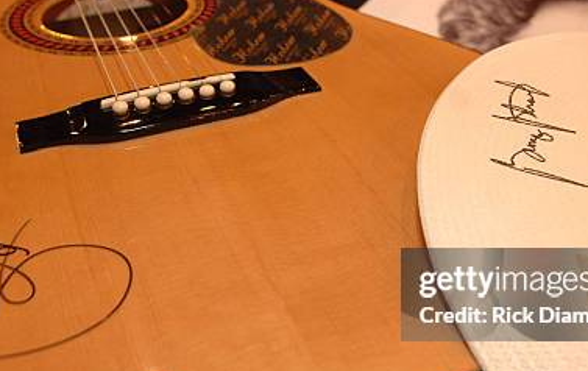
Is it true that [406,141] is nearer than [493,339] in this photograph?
No

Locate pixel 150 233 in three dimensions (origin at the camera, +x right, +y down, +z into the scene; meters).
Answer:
(-0.08, 0.03, 0.38)

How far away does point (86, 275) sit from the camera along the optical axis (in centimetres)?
35

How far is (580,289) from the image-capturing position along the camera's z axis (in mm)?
316

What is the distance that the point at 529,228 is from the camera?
339 millimetres

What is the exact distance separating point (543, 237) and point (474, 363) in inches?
3.1

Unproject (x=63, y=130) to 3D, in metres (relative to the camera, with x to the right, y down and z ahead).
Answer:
(-0.16, -0.04, 0.46)

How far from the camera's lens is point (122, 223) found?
1.27 ft

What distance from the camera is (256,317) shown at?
0.33 meters

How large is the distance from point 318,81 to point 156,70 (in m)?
0.13

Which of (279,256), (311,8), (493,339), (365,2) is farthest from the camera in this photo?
(365,2)

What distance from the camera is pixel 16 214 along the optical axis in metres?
0.40

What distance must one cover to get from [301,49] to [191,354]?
12.5 inches

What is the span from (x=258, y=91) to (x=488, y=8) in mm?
329

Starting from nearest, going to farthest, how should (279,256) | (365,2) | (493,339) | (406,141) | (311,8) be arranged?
(493,339)
(279,256)
(406,141)
(311,8)
(365,2)

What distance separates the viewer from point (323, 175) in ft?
1.38

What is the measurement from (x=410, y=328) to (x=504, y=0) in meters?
0.51

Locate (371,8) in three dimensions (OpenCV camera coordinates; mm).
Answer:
(86, -195, 719)

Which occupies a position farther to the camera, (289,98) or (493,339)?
(289,98)

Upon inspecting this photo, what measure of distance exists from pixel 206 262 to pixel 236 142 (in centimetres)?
12

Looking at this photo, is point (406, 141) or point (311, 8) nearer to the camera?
point (406, 141)

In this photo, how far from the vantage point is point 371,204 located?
40 centimetres

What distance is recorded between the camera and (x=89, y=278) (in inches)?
13.9
